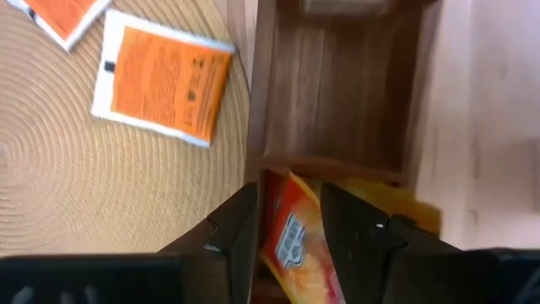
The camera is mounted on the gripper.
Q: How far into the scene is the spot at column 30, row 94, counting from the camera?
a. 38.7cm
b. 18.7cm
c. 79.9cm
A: b
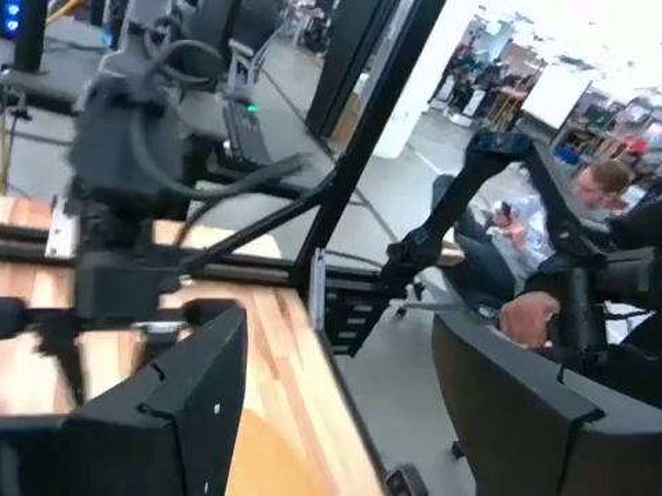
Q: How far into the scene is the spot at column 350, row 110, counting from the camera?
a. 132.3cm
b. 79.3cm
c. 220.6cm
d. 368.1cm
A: d
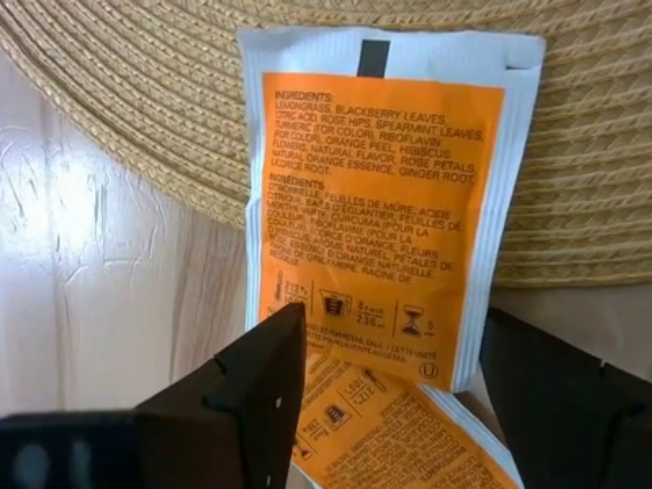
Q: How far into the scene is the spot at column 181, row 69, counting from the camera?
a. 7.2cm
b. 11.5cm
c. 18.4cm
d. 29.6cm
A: b
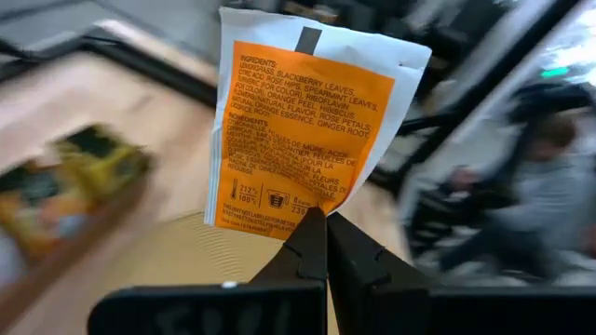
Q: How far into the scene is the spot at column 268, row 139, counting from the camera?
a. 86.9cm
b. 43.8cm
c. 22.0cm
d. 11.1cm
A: d
